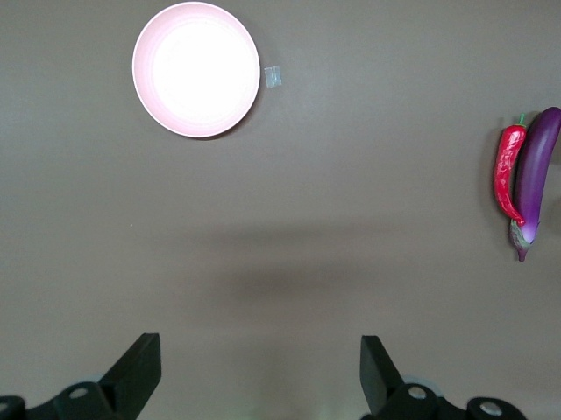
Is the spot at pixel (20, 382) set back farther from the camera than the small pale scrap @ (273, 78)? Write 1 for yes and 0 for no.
1

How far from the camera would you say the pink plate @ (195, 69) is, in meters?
0.537 meters

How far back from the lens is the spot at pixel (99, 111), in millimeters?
559 millimeters

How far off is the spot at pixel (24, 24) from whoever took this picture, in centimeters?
53.8 centimeters

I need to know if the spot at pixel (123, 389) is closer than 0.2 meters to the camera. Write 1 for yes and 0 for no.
1

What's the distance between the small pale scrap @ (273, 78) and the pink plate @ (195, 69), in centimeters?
12.6 centimeters

